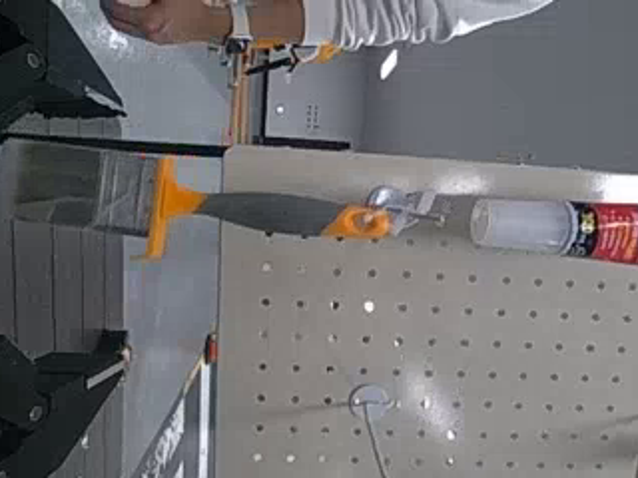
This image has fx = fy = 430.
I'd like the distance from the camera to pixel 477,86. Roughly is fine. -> about 275 cm
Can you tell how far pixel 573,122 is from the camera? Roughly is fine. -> about 279 cm
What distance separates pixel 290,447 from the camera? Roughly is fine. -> about 38 cm
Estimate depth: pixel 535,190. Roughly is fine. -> about 36 cm
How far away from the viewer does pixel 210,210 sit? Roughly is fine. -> about 26 cm
